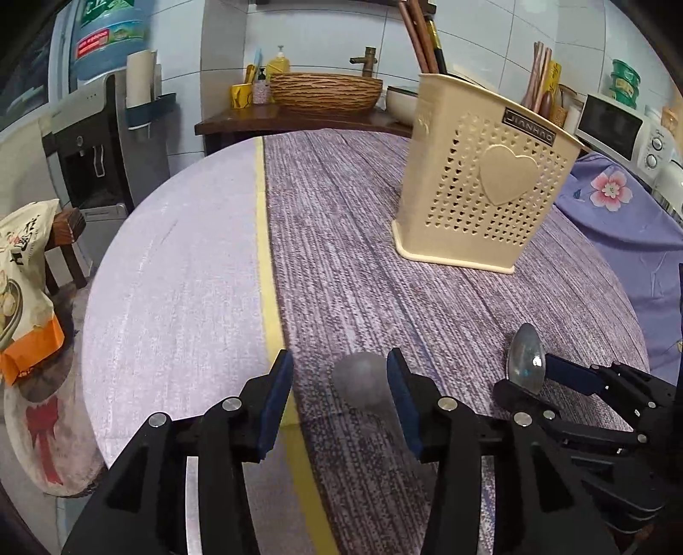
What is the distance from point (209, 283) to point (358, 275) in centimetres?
11.5

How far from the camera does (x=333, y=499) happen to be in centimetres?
9.5

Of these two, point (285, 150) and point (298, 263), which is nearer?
point (298, 263)

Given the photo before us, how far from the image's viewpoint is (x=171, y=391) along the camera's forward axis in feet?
0.397

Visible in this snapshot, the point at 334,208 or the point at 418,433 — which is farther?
the point at 334,208

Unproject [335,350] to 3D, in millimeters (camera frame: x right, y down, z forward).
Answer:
(-3, 38, 156)

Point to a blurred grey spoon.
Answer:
(363, 379)

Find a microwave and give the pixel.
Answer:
[615,127]

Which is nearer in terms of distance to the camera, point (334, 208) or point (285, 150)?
point (334, 208)

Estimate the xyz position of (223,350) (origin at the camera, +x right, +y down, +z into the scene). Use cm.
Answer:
(-7.2, 3.9, 14.5)

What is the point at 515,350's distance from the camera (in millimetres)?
154

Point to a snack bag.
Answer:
[21,290]

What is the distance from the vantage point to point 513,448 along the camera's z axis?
0.052 meters

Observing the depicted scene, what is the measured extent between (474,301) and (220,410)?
0.646 ft

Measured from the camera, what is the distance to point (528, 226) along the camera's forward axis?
0.189 meters

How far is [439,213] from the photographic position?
0.191m

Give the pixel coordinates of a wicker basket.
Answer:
(324, 92)

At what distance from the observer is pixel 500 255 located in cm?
21.7

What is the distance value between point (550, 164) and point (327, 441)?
24.6 cm

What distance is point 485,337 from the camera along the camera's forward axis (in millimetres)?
172

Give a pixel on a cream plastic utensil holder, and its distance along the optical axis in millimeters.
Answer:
(482, 192), 171 millimeters

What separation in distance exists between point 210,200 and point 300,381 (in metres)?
0.233

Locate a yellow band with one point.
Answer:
[267,255]
